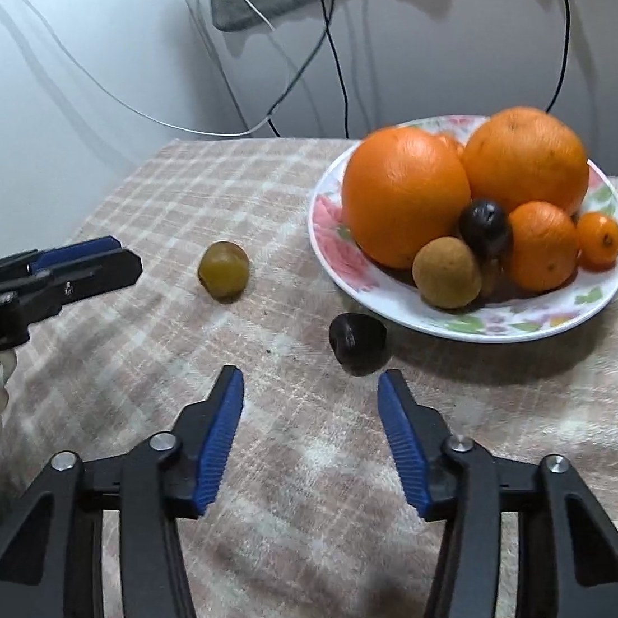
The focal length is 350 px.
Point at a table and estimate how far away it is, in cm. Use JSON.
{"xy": [548, 416], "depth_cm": 11.0}
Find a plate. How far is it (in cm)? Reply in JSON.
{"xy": [330, 249], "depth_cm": 16.4}
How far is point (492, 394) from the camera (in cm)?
12.6
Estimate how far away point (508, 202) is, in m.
0.139
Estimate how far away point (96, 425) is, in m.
0.170
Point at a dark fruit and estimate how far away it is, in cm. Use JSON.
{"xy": [357, 342], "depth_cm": 14.4}
